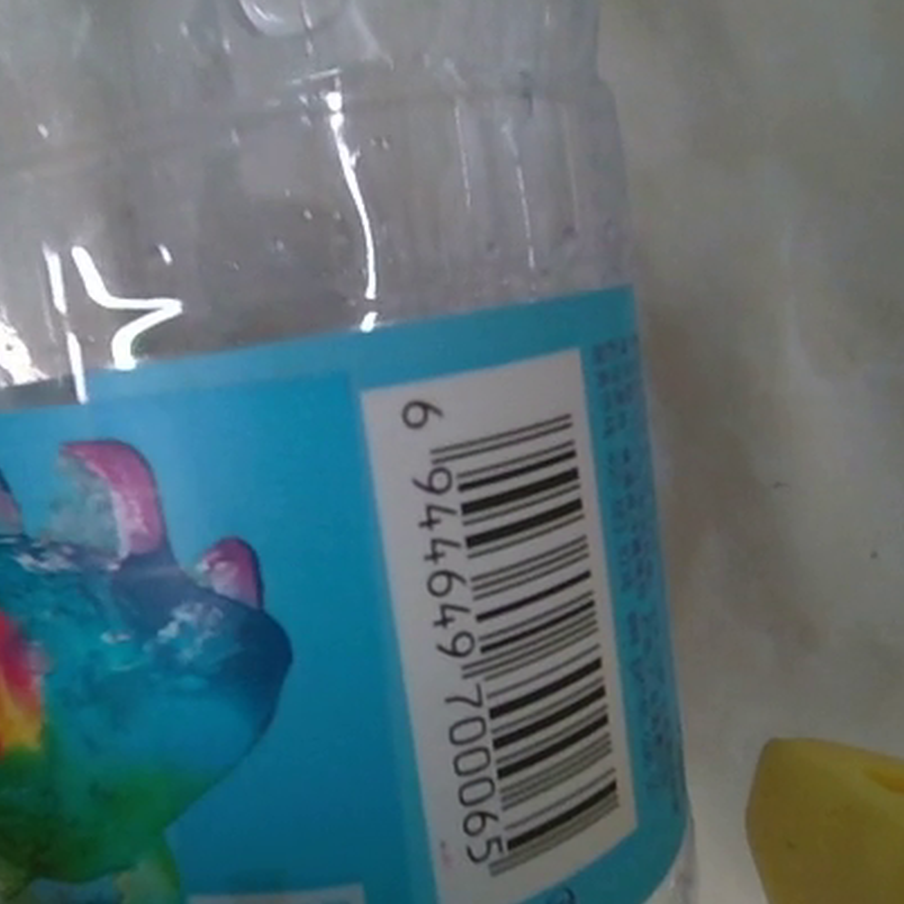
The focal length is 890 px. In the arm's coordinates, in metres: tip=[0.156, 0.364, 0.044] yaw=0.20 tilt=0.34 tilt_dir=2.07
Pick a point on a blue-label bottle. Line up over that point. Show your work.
Blue-label bottle: at (284, 619)
Spot straight below the gripper: (358, 663)
Gap right in the image ≈ 0.001 m
Gap up in the image ≈ 0.029 m
Image right, in the arm's axes = (cos(yaw), sin(yaw)) = (cos(0.20), sin(0.20)) = (0.980, 0.199)
Image up, in the arm's axes = (-sin(yaw), cos(yaw)) = (-0.199, 0.980)
Move = gap right × image right + gap up × image up = 0.001 × (0.980, 0.199) + 0.029 × (-0.199, 0.980) = (-0.005, 0.029) m
Target = tip + move = (0.156, 0.364) + (-0.005, 0.029) = (0.151, 0.393) m
Distance to move = √((-0.005)² + 0.029²) = 0.029 m
Already lined up (within 0.02 m)? 0.029 ≥ 0.02, so no
